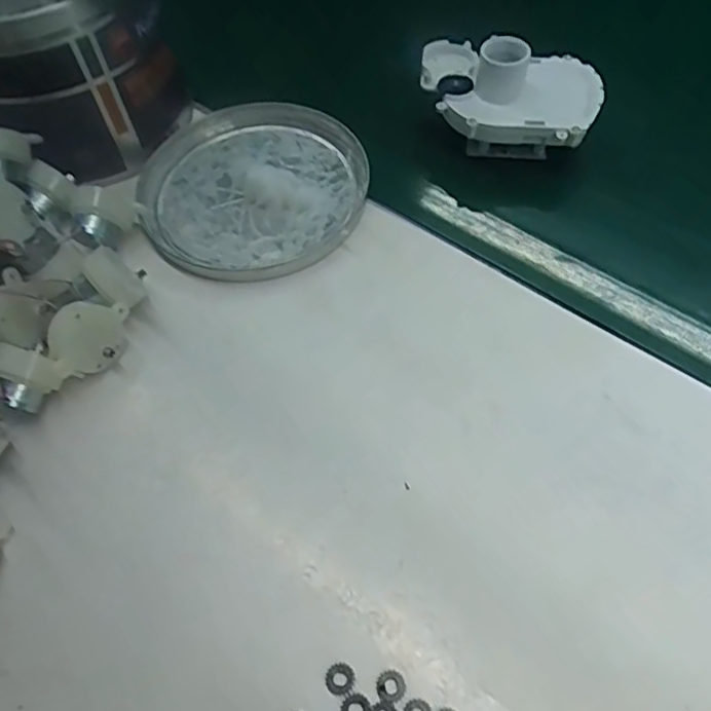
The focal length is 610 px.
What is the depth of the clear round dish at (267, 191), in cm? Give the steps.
Endpoints: (136, 188), (368, 188)
Actual span ≈ 13.3 cm
Span in pixels = 368 - 136 = 232 px
Depth = focal length · actual span / span in pixels = 610 · 13.3 / 232 = 35.0 cm
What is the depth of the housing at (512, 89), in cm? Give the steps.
Endpoints: (420, 84), (605, 95)
Actual span ≈ 10.8 cm
Span in pixels = √((605 - 420)² + (95 - 84)²) = 185 px
Depth = focal length · actual span / span in pixels = 610 · 10.8 / 185 = 35.6 cm
